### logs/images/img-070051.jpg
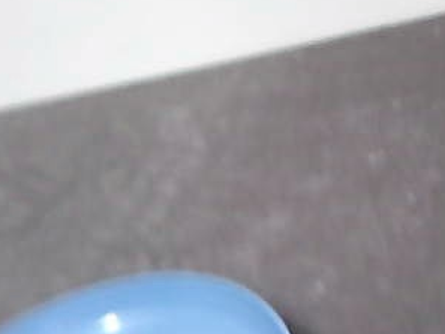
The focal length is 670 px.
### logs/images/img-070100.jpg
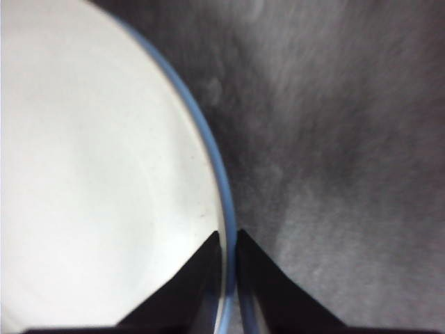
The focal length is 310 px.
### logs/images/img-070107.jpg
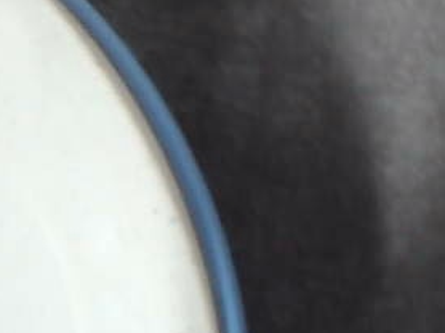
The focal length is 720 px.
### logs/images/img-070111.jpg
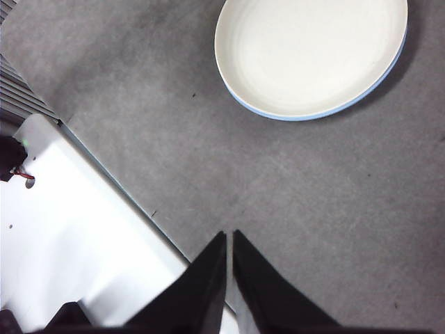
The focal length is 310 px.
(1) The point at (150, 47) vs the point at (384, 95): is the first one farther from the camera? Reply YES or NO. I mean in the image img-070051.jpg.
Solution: YES
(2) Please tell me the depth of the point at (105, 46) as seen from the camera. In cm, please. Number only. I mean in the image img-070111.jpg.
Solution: 48.8
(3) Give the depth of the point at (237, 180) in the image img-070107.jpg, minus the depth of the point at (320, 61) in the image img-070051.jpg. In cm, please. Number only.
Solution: -50.8
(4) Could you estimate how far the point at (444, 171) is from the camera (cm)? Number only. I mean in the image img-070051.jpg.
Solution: 41.9
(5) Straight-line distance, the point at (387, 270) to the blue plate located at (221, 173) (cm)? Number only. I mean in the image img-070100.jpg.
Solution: 9.1
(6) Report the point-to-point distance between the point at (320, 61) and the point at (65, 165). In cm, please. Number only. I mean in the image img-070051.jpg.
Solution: 25.9
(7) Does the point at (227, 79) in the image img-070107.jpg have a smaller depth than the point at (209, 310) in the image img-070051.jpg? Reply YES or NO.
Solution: YES
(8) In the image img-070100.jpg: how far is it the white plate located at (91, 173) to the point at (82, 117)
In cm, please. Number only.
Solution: 2.9
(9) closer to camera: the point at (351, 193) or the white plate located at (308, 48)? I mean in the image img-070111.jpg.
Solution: point at (351, 193)
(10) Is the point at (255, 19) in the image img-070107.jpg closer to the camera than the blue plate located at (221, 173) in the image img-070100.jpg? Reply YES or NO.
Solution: NO
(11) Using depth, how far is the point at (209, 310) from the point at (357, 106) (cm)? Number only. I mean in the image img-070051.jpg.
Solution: 26.4
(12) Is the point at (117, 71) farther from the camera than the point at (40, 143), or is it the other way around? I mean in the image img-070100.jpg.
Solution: point at (40, 143)
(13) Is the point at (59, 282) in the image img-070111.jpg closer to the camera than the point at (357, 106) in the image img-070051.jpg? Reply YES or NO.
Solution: YES
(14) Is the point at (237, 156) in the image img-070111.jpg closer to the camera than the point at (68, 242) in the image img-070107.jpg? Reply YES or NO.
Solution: NO
